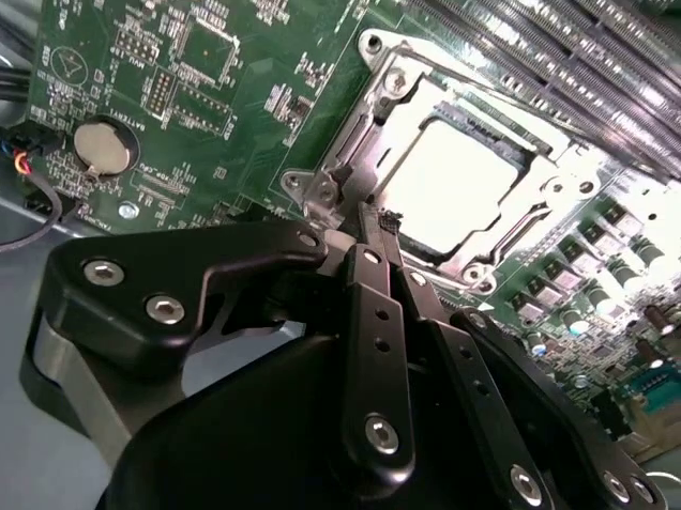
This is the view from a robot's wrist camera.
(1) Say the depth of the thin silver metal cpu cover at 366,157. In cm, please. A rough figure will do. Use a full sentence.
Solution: The camera sees the thin silver metal cpu cover at 366,157 at a depth of 15 cm.
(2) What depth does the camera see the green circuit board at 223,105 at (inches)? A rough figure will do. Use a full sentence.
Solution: The estimated depth of the green circuit board at 223,105 from the camera is 6 in.
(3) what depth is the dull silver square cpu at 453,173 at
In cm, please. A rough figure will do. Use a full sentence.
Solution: The dull silver square cpu at 453,173 has a depth from the camera of 15 cm.
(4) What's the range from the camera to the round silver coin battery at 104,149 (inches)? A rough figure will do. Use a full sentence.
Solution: The range from the camera to the round silver coin battery at 104,149 is 6 in.
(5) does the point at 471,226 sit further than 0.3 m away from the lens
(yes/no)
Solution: No
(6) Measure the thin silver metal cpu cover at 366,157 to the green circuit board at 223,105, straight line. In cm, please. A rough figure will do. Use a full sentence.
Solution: distance from the thin silver metal cpu cover at 366,157 to the green circuit board at 223,105 is roughly 5 cm
